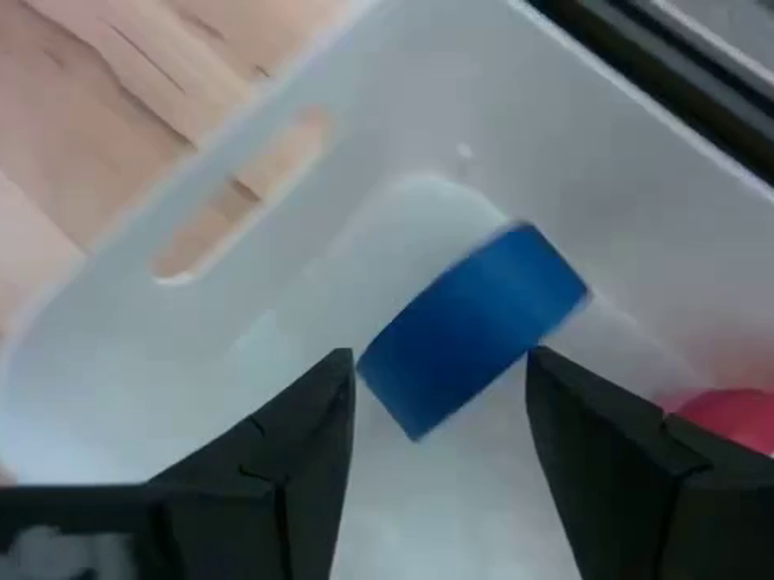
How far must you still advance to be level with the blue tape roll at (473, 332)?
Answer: 0.6 cm.
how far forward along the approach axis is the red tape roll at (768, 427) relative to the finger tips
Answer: 1.0 cm.
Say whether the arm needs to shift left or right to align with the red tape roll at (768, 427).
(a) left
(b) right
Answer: b
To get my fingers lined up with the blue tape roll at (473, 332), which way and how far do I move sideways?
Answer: Right: 0.4 cm.
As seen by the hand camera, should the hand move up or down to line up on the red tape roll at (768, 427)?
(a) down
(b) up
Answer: a
